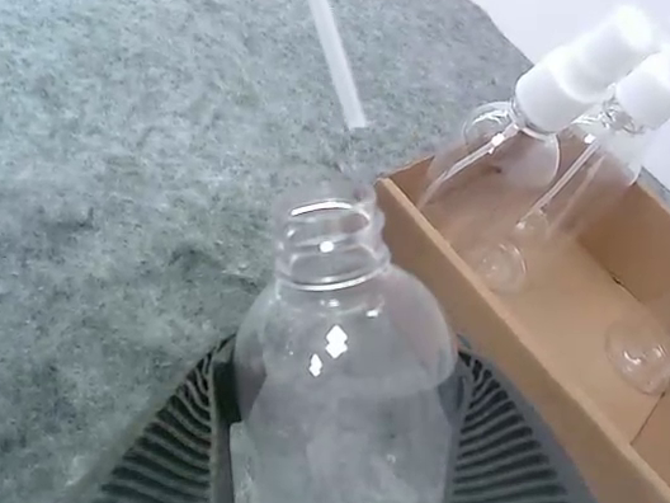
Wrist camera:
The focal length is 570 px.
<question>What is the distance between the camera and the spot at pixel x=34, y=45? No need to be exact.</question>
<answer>approximately 26 cm</answer>
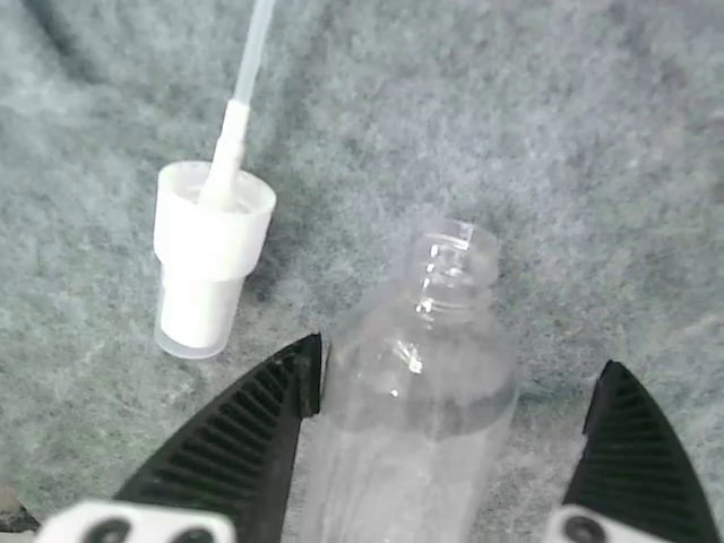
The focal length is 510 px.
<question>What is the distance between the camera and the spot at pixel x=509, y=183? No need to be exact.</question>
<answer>approximately 12 cm</answer>
